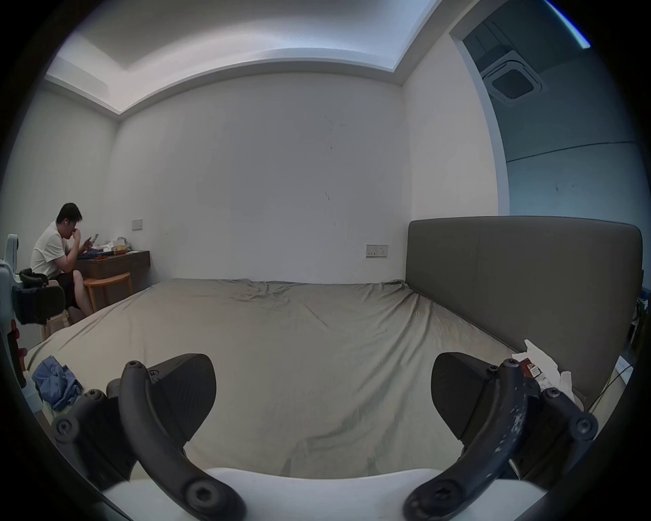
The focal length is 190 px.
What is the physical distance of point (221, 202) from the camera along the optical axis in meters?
1.291

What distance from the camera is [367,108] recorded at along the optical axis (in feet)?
4.162

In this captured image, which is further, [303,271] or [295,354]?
[303,271]

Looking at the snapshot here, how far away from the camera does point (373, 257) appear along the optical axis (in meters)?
1.449

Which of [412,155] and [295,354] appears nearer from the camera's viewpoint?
[295,354]

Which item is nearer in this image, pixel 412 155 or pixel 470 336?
pixel 470 336

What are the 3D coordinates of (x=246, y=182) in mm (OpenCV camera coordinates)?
(-590, -587, 1288)

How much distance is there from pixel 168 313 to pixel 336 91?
6.504 feet

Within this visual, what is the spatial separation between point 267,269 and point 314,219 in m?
0.508

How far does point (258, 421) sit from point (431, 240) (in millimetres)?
1214

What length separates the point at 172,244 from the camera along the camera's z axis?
1.296 metres

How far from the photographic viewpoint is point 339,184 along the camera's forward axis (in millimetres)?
1351

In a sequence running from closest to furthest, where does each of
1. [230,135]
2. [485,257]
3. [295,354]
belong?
[295,354] < [485,257] < [230,135]

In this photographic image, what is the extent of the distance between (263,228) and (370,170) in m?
0.912

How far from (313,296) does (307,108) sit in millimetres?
1442

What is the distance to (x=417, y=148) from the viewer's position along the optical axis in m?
1.231

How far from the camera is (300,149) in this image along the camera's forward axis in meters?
1.286

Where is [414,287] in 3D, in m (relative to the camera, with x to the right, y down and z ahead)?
(0.640, 0.188, 1.291)

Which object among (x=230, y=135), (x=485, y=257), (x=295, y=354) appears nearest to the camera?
(x=295, y=354)

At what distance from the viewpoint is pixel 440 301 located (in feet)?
3.185

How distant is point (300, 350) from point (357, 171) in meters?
1.268

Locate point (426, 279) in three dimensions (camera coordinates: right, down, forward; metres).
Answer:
(0.650, 0.120, 1.132)

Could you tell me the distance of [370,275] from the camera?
1467mm
